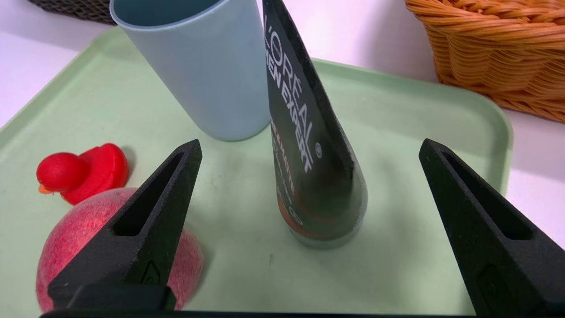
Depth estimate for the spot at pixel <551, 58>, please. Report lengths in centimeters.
14.1 cm
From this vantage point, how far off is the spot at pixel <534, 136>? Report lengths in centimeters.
18.9 cm
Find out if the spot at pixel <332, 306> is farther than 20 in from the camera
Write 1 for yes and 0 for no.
0
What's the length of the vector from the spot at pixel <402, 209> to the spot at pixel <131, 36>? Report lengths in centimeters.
17.6 cm
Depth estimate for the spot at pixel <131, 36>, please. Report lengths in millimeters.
134 mm
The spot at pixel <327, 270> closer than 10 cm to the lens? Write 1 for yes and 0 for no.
0
